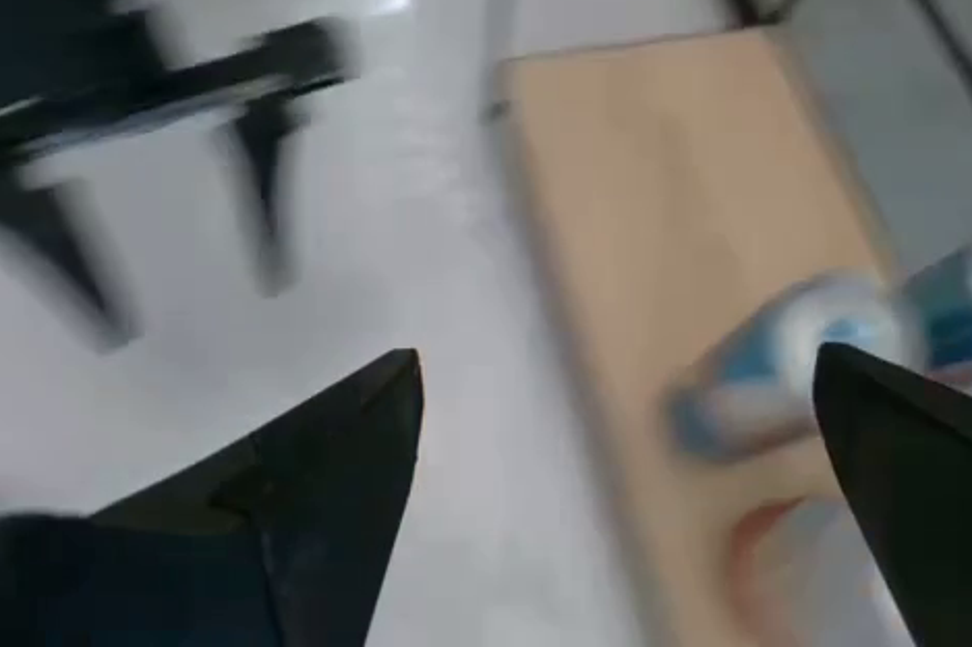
Question: How big is the gap between the gripper tips and the can at (740, 399) (m)? Just the number.
Answer: 0.183

